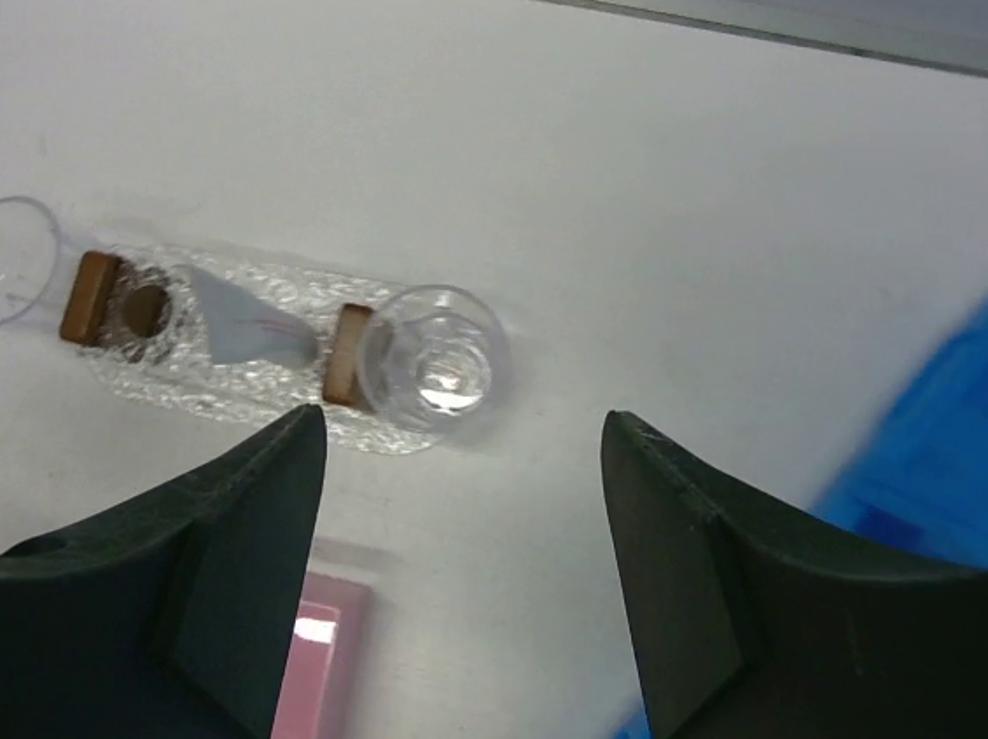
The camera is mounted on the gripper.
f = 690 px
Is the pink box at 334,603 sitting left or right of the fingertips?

left

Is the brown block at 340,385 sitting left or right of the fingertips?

left

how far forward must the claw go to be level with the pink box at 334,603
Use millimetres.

about 74 mm

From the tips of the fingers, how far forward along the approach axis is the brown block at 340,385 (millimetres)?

about 153 mm

